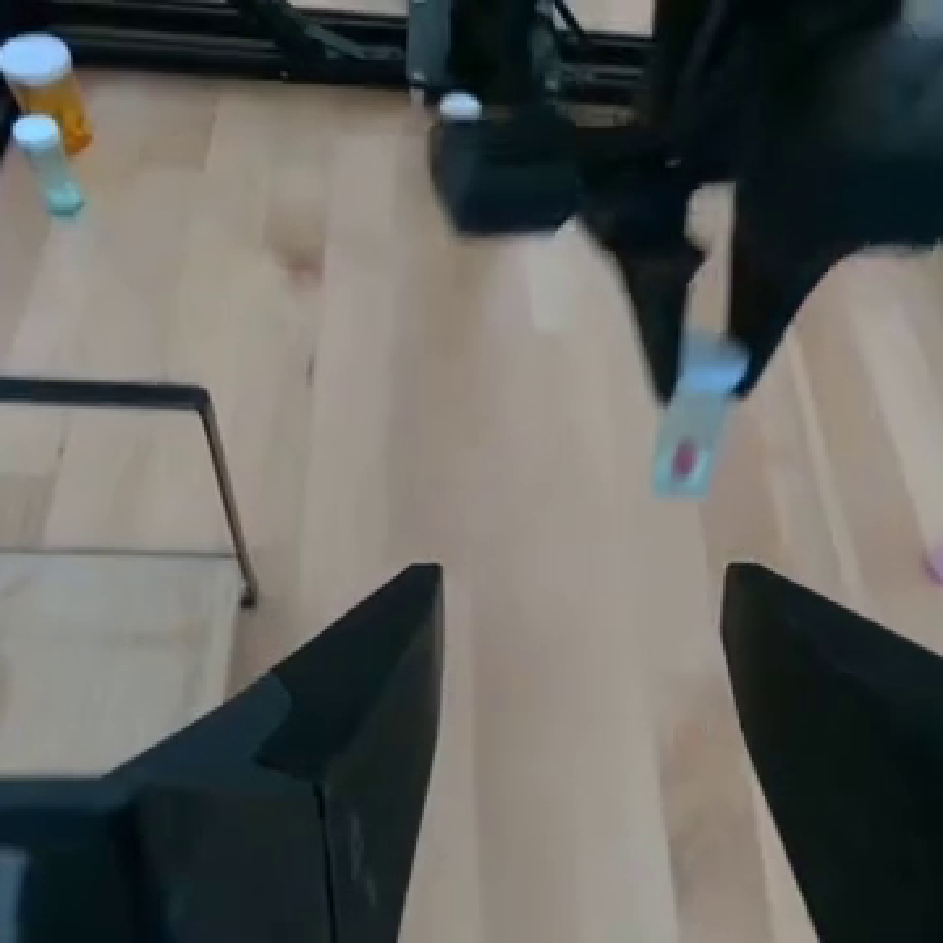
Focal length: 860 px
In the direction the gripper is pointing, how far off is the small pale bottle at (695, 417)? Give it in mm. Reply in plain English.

The along-axis distance from the fingertips to the small pale bottle at (695, 417) works out to 205 mm.

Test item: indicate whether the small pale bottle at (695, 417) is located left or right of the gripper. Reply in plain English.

Relative to my fingers, the small pale bottle at (695, 417) is on my right.

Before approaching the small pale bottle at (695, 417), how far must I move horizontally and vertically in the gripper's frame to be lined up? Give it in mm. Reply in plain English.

Aligning the claw with the small pale bottle at (695, 417) in the end effector's frame takes 64 mm right and 38 mm down.

